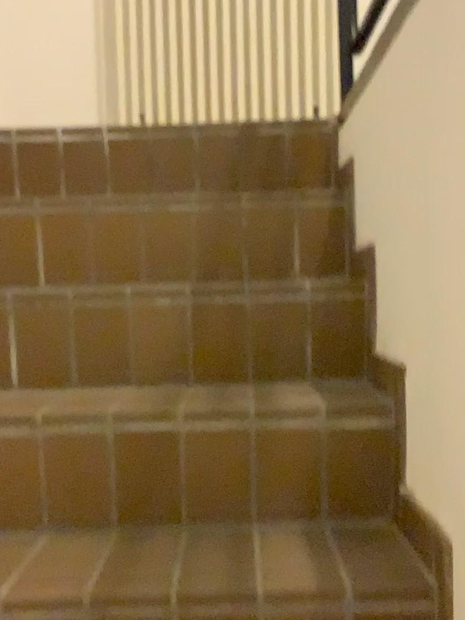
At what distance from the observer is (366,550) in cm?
137

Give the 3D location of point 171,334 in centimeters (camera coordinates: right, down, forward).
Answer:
(-11, 5, 180)

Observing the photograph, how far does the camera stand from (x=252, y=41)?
3.32m

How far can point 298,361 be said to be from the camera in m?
1.71

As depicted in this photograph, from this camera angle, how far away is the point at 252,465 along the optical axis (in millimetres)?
1433

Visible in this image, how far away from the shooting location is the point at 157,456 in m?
1.43

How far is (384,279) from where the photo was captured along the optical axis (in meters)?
1.55

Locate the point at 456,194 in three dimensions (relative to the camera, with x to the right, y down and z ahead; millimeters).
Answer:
(245, -127, 1068)

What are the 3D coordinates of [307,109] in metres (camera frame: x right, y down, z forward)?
(0.26, -0.69, 3.35)

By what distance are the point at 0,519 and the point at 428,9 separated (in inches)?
36.9

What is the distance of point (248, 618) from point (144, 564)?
20cm

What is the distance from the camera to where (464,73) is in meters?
1.02

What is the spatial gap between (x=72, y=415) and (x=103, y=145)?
1.04 metres

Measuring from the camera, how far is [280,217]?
201cm

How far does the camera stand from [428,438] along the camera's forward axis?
4.00ft
